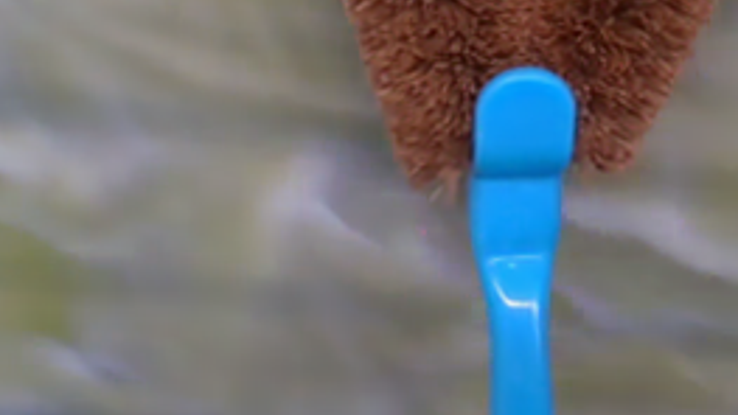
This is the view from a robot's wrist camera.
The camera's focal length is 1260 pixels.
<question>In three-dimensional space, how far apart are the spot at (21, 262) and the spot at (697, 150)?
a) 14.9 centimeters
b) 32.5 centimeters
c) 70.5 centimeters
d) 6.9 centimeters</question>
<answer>a)</answer>
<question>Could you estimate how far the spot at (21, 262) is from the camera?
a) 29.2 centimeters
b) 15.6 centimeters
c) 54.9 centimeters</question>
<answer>a)</answer>
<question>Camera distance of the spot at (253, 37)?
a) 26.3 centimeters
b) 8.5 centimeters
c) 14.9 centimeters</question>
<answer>a)</answer>
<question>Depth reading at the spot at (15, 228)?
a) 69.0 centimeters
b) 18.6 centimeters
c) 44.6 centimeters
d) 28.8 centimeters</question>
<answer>d)</answer>
